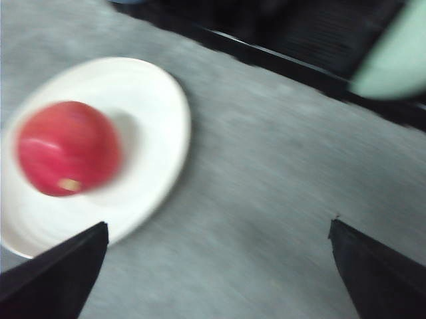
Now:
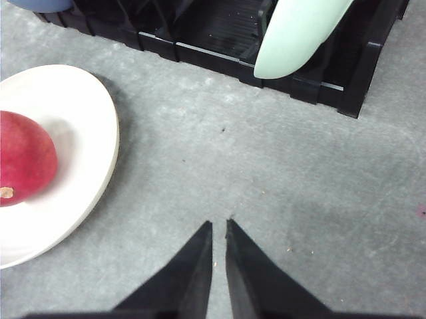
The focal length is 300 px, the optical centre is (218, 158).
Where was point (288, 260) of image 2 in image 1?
hidden
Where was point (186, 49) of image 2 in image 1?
[264, 54]
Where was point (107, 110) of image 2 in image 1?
[175, 109]
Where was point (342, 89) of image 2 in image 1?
out of view
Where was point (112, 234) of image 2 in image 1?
[169, 238]
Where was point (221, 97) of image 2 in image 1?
[297, 108]
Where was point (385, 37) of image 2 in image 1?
out of view
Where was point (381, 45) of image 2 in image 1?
out of view
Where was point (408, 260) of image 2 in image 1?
out of view
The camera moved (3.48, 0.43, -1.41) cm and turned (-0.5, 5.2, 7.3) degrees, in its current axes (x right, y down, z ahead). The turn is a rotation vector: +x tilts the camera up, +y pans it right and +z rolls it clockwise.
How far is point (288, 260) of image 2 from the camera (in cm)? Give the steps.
Same point in image 1: hidden, so can't triangulate
Estimated depth ≈ 20.9 cm
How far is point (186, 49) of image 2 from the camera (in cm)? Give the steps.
Same point in image 1: (264, 54)
Lens distortion: small
Without the rotation = (264, 54) rotated by (0.5, -5.2, -7.3) degrees = (223, 49)
Disparity in x = 223 - 186 = 37 px
Pixels from centre = 223 - 218 = 5 px
Depth = (focal length * move right - pixels from centre * move ahead) / disparity = (300 * 3.48 - 5 * (-1.41)) / 37 = (1044 - (-7.05)) / 37 = 1051.05 / 37 = 28.4 cm
